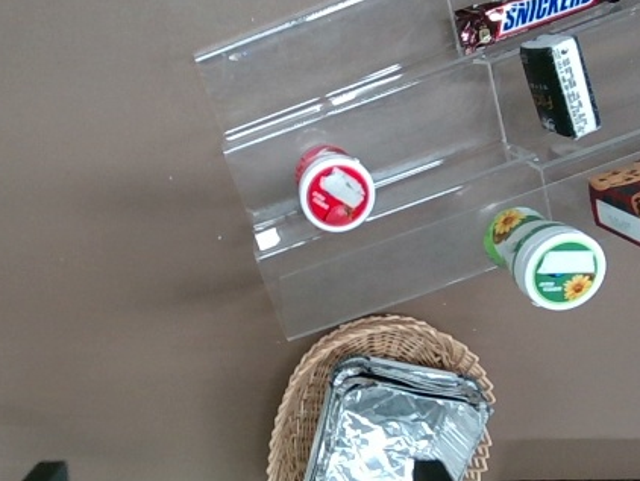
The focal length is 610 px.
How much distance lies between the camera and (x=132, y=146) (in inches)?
22.21

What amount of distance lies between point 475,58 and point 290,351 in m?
0.339

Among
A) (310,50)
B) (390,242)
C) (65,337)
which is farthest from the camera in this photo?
(65,337)

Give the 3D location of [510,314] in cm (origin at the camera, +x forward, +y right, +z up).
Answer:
(64.7, 20.1, -7.9)

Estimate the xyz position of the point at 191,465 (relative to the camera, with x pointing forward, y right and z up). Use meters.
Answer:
(0.664, -0.144, -0.253)

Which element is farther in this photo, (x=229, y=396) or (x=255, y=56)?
(x=229, y=396)

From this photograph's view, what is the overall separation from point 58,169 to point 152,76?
12.6cm

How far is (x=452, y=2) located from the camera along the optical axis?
0.555 metres

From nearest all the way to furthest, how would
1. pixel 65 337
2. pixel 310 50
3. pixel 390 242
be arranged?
pixel 390 242, pixel 310 50, pixel 65 337

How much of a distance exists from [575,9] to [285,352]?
1.339 ft

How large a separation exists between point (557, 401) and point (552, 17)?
0.412 metres

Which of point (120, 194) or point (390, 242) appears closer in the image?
point (390, 242)

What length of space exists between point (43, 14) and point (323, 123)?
0.264 meters

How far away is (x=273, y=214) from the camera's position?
1.929 feet

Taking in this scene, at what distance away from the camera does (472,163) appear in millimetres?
599

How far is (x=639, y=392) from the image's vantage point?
691 millimetres

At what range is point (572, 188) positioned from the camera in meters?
0.499

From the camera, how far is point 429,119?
1.922 feet

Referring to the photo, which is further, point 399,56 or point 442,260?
point 399,56

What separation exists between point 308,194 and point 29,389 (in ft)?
1.335

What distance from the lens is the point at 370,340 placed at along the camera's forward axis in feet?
2.074

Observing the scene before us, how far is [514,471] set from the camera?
704mm

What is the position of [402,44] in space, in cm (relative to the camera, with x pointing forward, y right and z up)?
(56.2, 7.5, 17.9)
